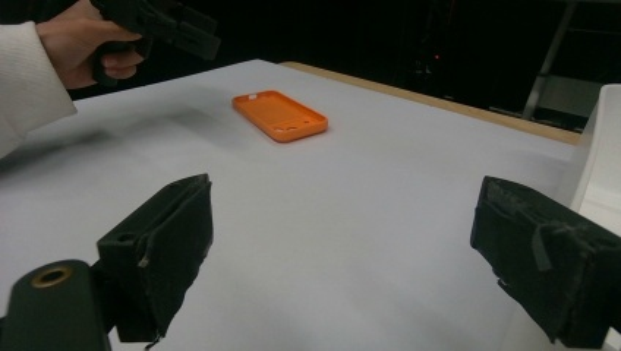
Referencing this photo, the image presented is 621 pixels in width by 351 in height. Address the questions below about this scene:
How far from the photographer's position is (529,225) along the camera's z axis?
2.77 inches

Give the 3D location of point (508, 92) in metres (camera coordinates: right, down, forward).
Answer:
(0.998, -0.411, 1.584)

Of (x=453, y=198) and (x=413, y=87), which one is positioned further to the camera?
(x=413, y=87)

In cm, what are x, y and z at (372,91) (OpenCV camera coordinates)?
(10.4, -13.8, 52.5)

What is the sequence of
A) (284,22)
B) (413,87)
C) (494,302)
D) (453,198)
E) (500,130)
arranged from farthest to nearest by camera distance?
(413,87), (284,22), (500,130), (453,198), (494,302)

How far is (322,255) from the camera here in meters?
0.23

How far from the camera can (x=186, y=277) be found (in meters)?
0.08

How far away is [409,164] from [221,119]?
0.25 m

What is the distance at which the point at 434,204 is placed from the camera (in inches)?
10.85

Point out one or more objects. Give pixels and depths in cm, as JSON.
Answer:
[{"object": "phone case", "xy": [280, 114], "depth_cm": 42.9}]

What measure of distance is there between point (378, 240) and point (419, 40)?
198.3cm

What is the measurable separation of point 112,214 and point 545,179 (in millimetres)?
400

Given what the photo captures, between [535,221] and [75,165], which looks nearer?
[535,221]

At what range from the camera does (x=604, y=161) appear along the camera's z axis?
27.1 centimetres

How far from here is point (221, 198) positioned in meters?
0.28

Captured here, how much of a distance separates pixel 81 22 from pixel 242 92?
241mm

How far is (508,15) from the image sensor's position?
59.30 inches

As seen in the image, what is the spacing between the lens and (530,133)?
1.409ft
